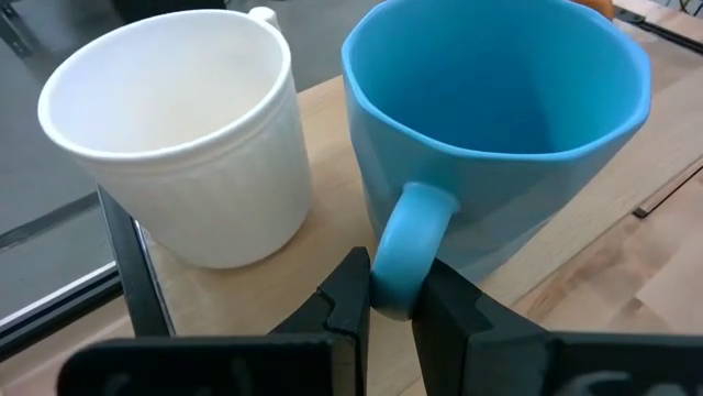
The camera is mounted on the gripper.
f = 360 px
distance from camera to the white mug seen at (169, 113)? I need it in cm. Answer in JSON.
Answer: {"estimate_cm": 17.1}
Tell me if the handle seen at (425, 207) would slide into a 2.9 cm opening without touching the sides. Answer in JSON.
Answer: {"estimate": true}
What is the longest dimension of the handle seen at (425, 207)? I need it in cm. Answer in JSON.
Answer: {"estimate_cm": 3.6}
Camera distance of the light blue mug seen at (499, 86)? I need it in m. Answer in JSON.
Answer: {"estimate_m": 0.155}
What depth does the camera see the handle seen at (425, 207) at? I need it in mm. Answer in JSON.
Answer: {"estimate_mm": 94}
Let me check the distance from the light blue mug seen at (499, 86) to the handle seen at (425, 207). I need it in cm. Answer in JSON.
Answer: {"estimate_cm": 9.2}
